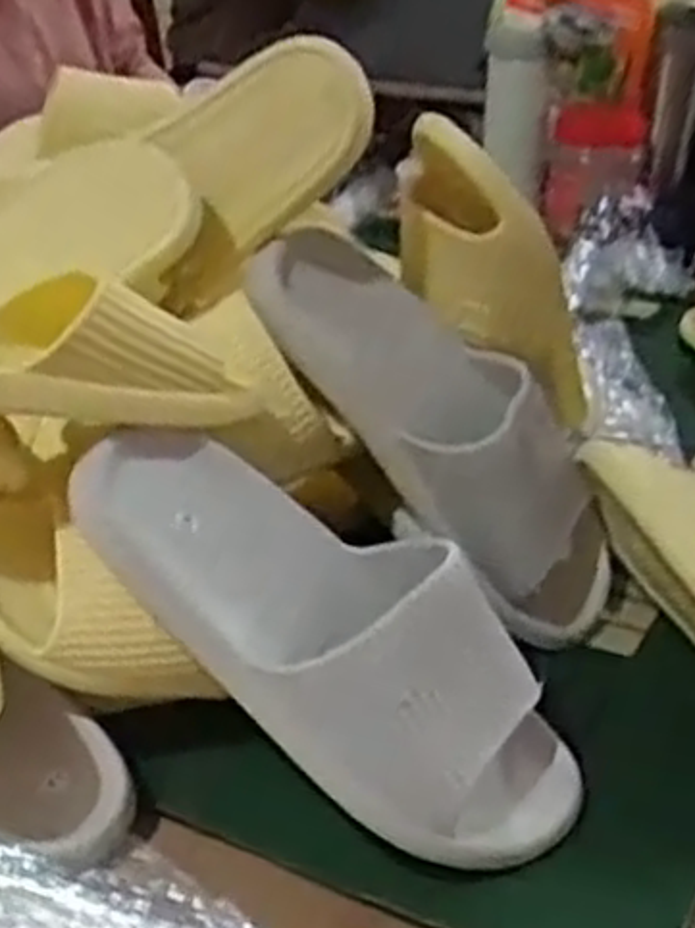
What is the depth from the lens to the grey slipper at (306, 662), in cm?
61.4
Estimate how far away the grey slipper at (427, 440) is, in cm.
74.9
